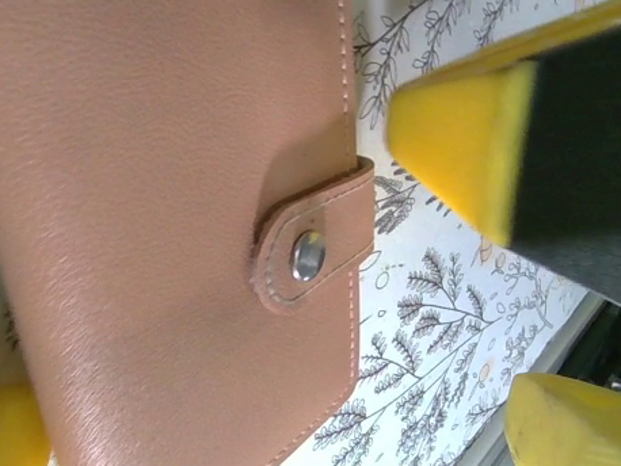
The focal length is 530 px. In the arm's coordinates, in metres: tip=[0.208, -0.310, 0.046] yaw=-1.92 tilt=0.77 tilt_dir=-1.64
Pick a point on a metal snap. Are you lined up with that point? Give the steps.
Metal snap: at (307, 255)
Where the gripper would land if lowered vertically: (242, 383)
Gap right in the picture ≈ 0.011 m
Gap up in the picture ≈ 0.024 m
Picture right, in the arm's axes = (cos(yaw), sin(yaw)) = (cos(-1.92), sin(-1.92)) = (-0.342, -0.940)
Picture up, in the arm's axes = (-sin(yaw), cos(yaw)) = (0.940, -0.342)
Move = gap right · picture right + gap up · picture up = 0.011 · (-0.342, -0.940) + 0.024 · (0.940, -0.342) = (0.019, -0.019) m
Goal = tip + move = (0.208, -0.310) + (0.019, -0.019) = (0.227, -0.329) m
Distance to move = √(0.019² + (-0.019)²) = 0.027 m
Lined up (within 0.02 m)? 0.027 ≥ 0.02, so no
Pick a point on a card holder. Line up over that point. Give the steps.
Card holder: at (156, 225)
Where the gripper would land if lowered vertically: (242, 383)
Gap right in the picture ≈ -0.017 m
Gap up in the picture ≈ 0.035 m
Picture right, in the arm's axes = (cos(yaw), sin(yaw)) = (cos(-1.92), sin(-1.92)) = (-0.342, -0.940)
Picture up, in the arm's axes = (-sin(yaw), cos(yaw)) = (0.940, -0.342)
Move = gap right · picture right + gap up · picture up = -0.017 · (-0.342, -0.940) + 0.035 · (0.940, -0.342) = (0.039, 0.004) m
Goal = tip + move = (0.208, -0.310) + (0.039, 0.004) = (0.247, -0.306) m
Distance to move = √(0.039² + 0.004²) = 0.039 m
Already lined up (within 0.02 m)? 0.039 ≥ 0.02, so no
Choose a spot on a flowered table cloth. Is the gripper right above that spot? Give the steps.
Flowered table cloth: at (467, 333)
Where the gripper would land if lowered vertically: (242, 383)
Gap right in the picture ≈ 0.137 m
Gap up in the picture ≈ -0.048 m, ignoring height (the point only appears above the landing spot because of the viewpoint)
Picture right, in the arm's axes = (cos(yaw), sin(yaw)) = (cos(-1.92), sin(-1.92)) = (-0.342, -0.940)
Picture up, in the arm's axes = (-sin(yaw), cos(yaw)) = (0.940, -0.342)
Move = gap right · picture right + gap up · picture up = 0.137 · (-0.342, -0.940) + (-0.048) · (0.940, -0.342) = (-0.092, -0.112) m
Goal = tip + move = (0.208, -0.310) + (-0.092, -0.112) = (0.116, -0.422) m
Distance to move = √((-0.092)² + (-0.112)²) = 0.145 m
Lined up (within 0.02 m)? 0.145 ≥ 0.02, so no
